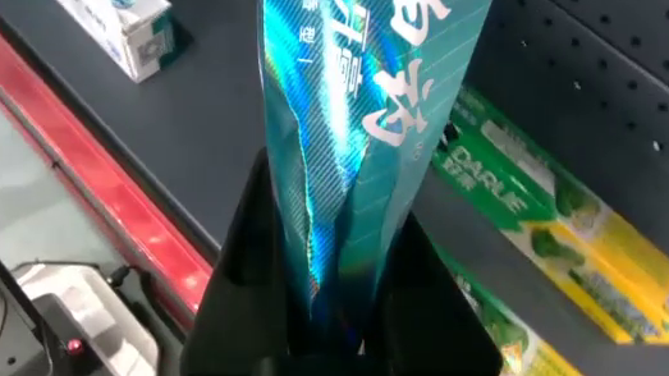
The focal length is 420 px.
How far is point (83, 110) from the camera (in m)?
0.279
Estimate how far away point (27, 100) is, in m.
0.293
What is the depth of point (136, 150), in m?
0.268
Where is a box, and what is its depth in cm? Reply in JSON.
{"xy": [614, 274], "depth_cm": 23.2}
